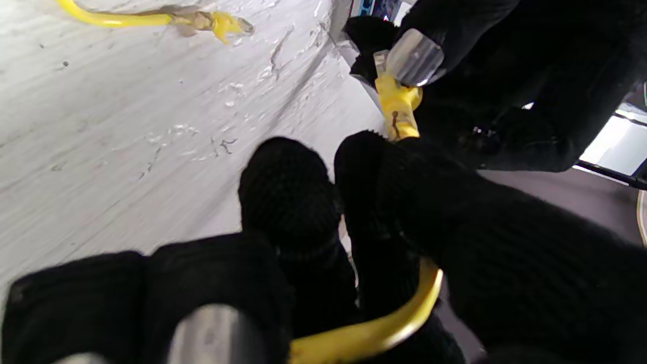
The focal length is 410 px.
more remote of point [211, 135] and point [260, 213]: point [211, 135]
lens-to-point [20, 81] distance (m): 0.158
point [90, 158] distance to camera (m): 0.204
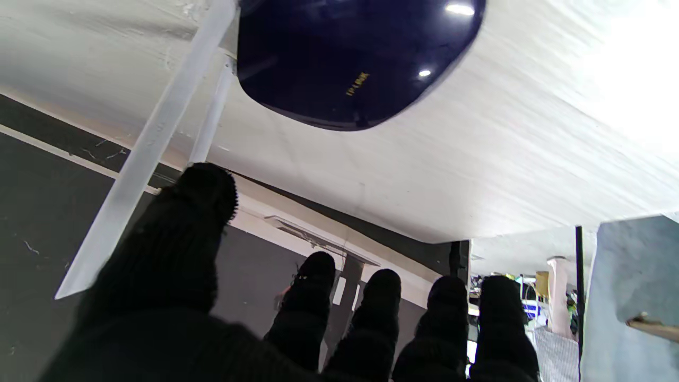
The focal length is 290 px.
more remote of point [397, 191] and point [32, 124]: point [32, 124]
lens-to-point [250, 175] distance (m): 0.560
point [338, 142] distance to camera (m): 0.350
